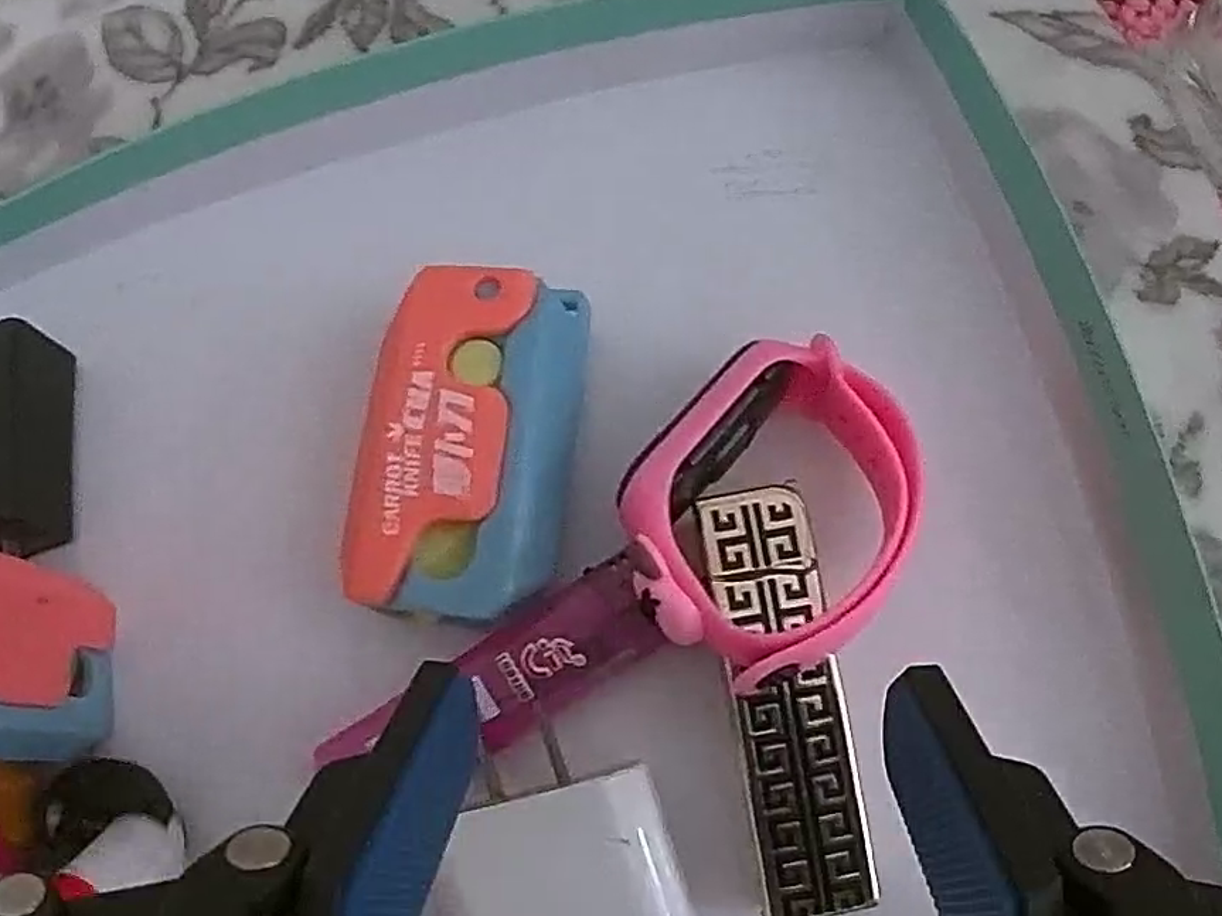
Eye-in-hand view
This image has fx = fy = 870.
**The orange gadget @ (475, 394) is the goal: which vertical direction on screen gets the charger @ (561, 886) there?**
Up.

**As the image shows it, is the charger left or right of the tray @ (773, 152)?**
Left.

**Judging by the image, which way, down or up, should the charger go to reach the tray @ (773, 152)?**
Up.

**If the orange gadget were picked up and set down at the tray @ (773, 152), which way would it have moved across the image: left or right?**
Right.

**Is the width of the orange gadget too great for fingers that open to 20 mm? (yes/no)**
Yes.

**Which way does the charger need to move relative to the camera to reach the tray @ (773, 152), farther or closer?**
Farther.

